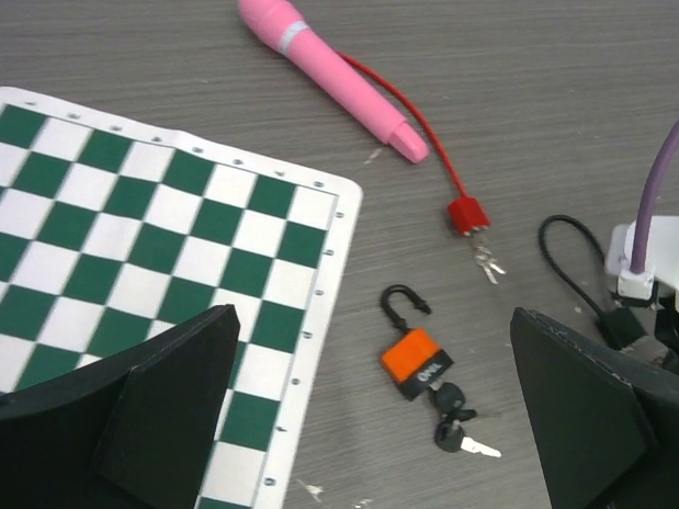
Given point column 125, row 373 and the orange padlock located at column 416, row 361, return the one closer to the camera. Answer in a sentence. Answer: Comparing point column 125, row 373 with the orange padlock located at column 416, row 361, the nearer to the camera is point column 125, row 373.
what's the real distance point column 61, row 317 to the orange padlock located at column 416, row 361
Answer in inches. Answer in a sentence. Answer: The estimated distance from the orange padlock located at column 416, row 361 to point column 61, row 317 is 11in.
I'd like the distance from the camera to point column 143, row 161. Answer in inches. Answer in a sentence. Answer: Relative to the camera, point column 143, row 161 sits at a depth of 17in.
Tell me the distance from the viewpoint to point column 618, row 384. Answer in inches. Tell me briefly. Answer: Point column 618, row 384 is at a depth of 3in.
Work out how far point column 61, row 317 is from the camera's viewpoint. Answer in inches. Answer in a sentence. Answer: The z-distance from the camera to point column 61, row 317 is 15in.
